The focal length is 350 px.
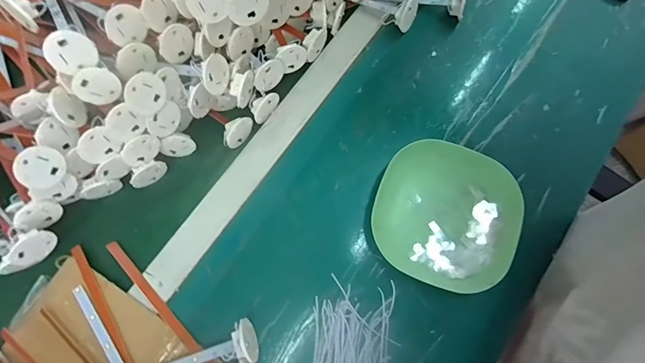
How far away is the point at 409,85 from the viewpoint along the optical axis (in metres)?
0.41

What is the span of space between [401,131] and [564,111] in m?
0.20

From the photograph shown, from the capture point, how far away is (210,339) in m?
0.34

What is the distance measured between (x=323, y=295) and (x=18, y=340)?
295 millimetres

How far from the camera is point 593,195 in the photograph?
565 millimetres

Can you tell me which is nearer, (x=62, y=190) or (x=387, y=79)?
(x=62, y=190)

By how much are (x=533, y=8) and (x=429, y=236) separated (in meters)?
0.32

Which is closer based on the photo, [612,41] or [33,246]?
[33,246]

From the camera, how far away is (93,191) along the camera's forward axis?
36.1cm

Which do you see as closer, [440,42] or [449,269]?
[449,269]

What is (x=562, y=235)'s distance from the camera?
0.37m

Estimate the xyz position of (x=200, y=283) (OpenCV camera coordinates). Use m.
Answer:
(-0.125, 0.105, 0.357)

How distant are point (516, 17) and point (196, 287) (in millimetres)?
491

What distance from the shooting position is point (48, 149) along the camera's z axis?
12.55 inches

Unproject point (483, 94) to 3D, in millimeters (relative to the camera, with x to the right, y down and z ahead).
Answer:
(192, -104, 414)

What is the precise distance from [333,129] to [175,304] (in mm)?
249

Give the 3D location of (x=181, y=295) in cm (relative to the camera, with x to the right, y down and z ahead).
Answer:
(-14.3, 11.6, 35.4)

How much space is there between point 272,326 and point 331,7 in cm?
35.6

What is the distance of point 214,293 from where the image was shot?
35.5 centimetres

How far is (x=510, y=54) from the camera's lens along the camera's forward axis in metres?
0.43

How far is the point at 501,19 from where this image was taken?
432 mm
